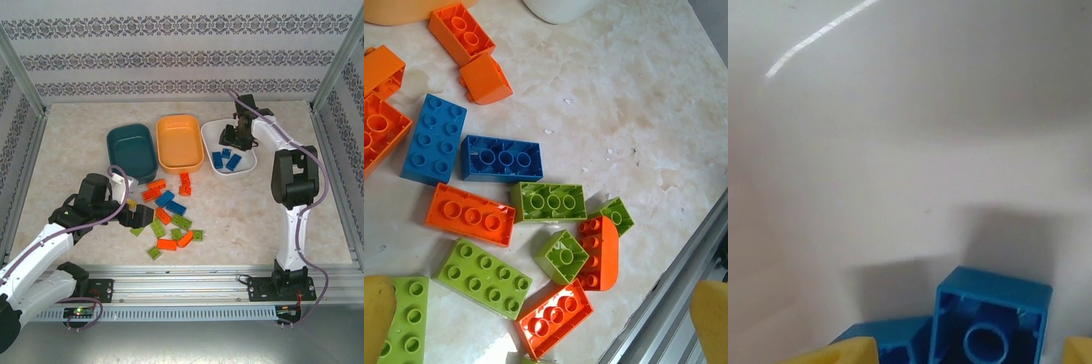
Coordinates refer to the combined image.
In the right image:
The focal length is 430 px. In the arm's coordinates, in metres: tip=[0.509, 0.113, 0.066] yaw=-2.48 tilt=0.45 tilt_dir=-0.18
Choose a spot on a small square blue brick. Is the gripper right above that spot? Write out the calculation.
Small square blue brick: at (990, 339)
Spot straight below the gripper: (1001, 307)
Gap right in the image ≈ -0.004 m
Gap up in the image ≈ -0.012 m
Image right, in the arm's axes = (cos(yaw), sin(yaw)) = (cos(-2.48), sin(-2.48)) = (-0.789, -0.614)
Image up, in the arm's axes = (-sin(yaw), cos(yaw)) = (0.614, -0.789)
Move = gap right × image right + gap up × image up = -0.004 × (-0.789, -0.614) + (-0.012) × (0.614, -0.789) = (-0.004, 0.012) m
Goal = tip + move = (0.509, 0.113) + (-0.004, 0.012) = (0.505, 0.125) m
Length of the move = √((-0.004)² + 0.012²) = 0.013 m
Lined up (within 0.02 m)? 0.013 < 0.02, so yes
